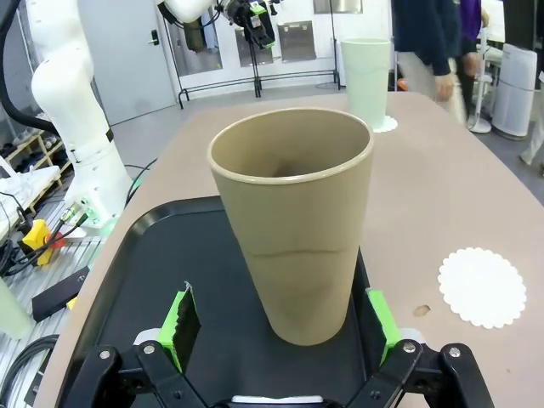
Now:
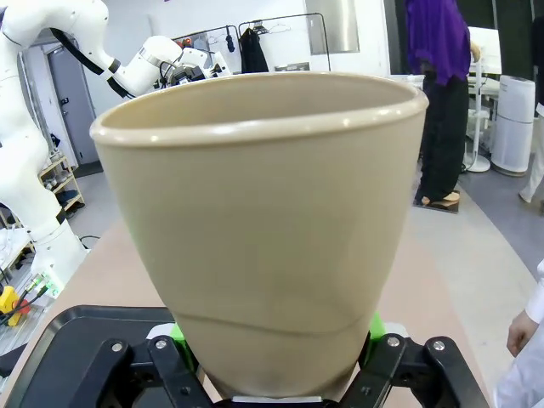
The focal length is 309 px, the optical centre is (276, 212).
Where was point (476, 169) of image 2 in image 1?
[477, 130]
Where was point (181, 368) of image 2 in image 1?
on the gripper
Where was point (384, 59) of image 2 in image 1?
[387, 21]
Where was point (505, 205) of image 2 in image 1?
[507, 164]
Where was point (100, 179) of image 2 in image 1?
hidden
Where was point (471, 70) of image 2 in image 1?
[478, 36]
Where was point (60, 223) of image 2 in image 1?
[110, 141]
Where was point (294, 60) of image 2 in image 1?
[297, 18]
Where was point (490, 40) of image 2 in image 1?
[495, 9]
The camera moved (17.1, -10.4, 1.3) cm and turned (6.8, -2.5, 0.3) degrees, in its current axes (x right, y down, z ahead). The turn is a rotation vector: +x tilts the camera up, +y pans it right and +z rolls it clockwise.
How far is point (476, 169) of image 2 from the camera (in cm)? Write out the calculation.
Match in image 1: (477, 130)
Lens distortion: too large to triangulate
Depth ≈ 225.3 cm
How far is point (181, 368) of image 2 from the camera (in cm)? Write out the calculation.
Match in image 1: it moves with the camera, so can't triangulate
Depth ≈ 8.5 cm
